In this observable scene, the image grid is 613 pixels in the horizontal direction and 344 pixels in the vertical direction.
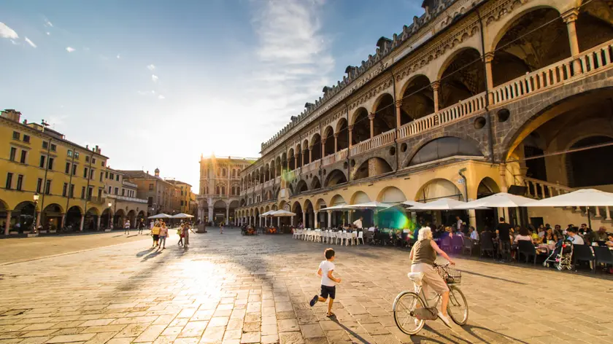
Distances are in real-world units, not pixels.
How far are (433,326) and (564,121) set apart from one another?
16.1 metres

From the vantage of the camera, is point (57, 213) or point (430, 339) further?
point (57, 213)

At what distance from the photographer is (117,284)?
7031 millimetres

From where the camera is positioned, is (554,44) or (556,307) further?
(554,44)

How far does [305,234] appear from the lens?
21641mm

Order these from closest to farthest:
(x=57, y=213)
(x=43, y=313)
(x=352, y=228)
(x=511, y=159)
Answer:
(x=43, y=313), (x=511, y=159), (x=352, y=228), (x=57, y=213)

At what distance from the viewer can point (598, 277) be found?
766 centimetres

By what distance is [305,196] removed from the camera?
27.3 m

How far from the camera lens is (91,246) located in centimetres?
1738

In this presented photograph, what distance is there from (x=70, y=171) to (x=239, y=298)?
4521 centimetres

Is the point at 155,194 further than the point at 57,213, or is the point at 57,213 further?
the point at 155,194

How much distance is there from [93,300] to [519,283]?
9.27 m

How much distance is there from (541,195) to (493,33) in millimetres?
8048

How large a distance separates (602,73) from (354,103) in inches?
587

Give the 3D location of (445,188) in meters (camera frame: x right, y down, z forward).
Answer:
(6.74, 0.80, 14.06)

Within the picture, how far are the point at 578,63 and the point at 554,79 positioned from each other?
79cm

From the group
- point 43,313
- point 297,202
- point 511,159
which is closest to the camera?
point 43,313

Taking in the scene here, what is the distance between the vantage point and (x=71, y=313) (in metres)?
4.88

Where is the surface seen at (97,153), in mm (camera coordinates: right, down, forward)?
(-32301, -2875, 44812)

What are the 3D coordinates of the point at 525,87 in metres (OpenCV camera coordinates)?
(9.22, -3.57, 12.20)

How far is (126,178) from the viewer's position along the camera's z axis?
61500 mm

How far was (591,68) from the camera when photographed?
10.0 meters

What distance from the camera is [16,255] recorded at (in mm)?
12766
